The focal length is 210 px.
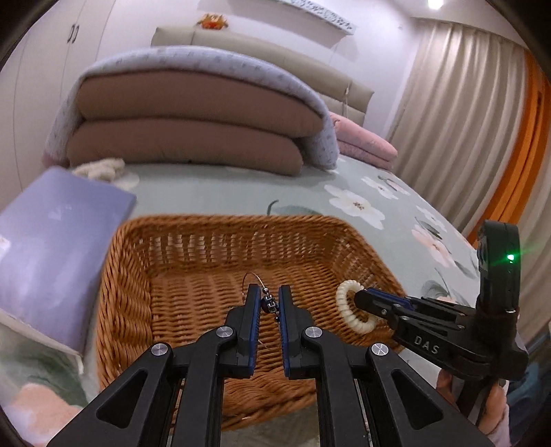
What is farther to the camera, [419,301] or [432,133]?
[432,133]

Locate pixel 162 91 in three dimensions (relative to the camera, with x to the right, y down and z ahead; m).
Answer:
(-0.224, -0.296, 0.321)

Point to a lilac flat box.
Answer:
(51, 240)

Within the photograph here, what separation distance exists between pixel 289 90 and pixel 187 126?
264mm

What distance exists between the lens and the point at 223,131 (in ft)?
1.43

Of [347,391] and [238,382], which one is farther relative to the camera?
[238,382]

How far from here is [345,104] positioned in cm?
152.8

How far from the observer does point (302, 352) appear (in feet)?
0.23

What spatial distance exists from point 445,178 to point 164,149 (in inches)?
78.67

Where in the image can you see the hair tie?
(344, 303)

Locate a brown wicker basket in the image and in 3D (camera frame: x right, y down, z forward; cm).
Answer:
(193, 285), at (-8.1, 5.2, 20.6)

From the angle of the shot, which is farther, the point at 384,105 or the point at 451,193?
the point at 384,105

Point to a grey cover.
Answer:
(189, 58)

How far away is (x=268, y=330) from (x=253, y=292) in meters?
0.10

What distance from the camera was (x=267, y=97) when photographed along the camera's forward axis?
1.432 ft

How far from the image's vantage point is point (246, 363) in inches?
2.51

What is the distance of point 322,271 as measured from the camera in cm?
27.7

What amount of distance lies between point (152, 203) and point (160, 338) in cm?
23.1

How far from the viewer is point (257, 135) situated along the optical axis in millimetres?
480

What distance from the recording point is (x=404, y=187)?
44.58 inches

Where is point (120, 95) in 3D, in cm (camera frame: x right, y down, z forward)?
(-30.8, -28.5, 28.0)
